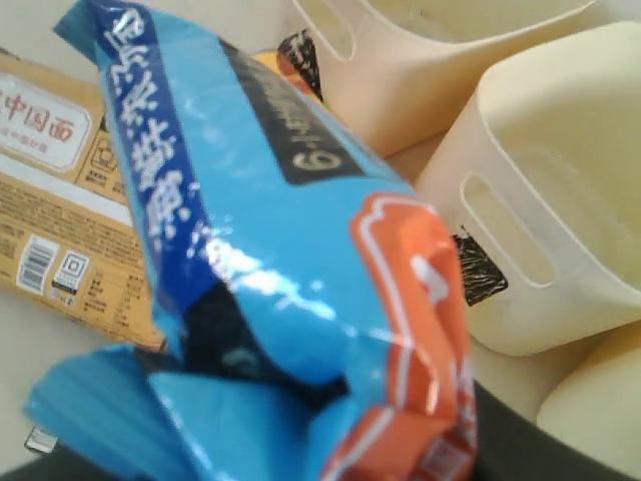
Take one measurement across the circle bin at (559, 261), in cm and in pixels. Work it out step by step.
True size ≈ 21.4 cm
Edge pixels: (529, 50), (529, 354)
Apparent size = 354 - 50 = 304 px
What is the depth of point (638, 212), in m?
0.464
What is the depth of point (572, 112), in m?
0.447
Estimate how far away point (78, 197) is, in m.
0.291
